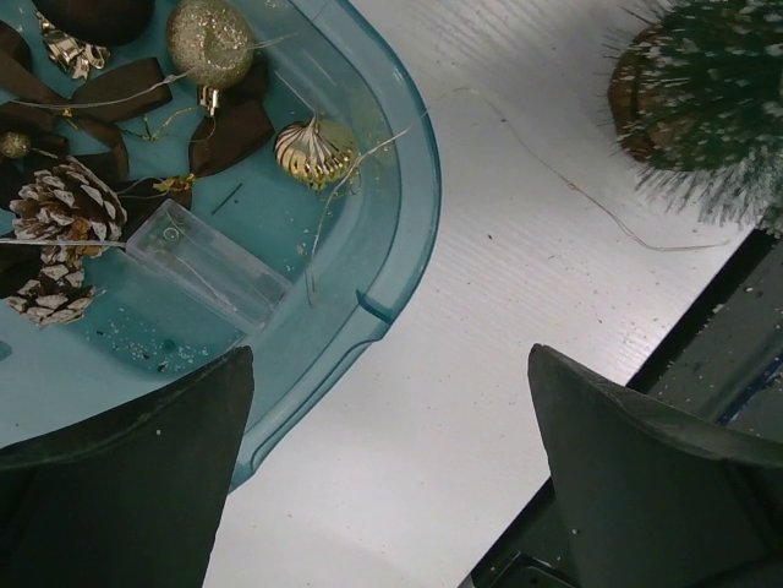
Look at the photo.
Splitting the image with a vertical line between the frosted pinecone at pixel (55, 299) and the gold ball at pixel (211, 42), is the frosted pinecone in the left or right part?
=> left
After rotating the photo 90 degrees counterclockwise, is the gold ball at pixel (211, 42) higher or lower than the frosted pinecone?
=> higher
If someone crossed the brown ball at pixel (107, 23) over to the gripper's opposite side, would it move right or left as seen by the camera?
=> right
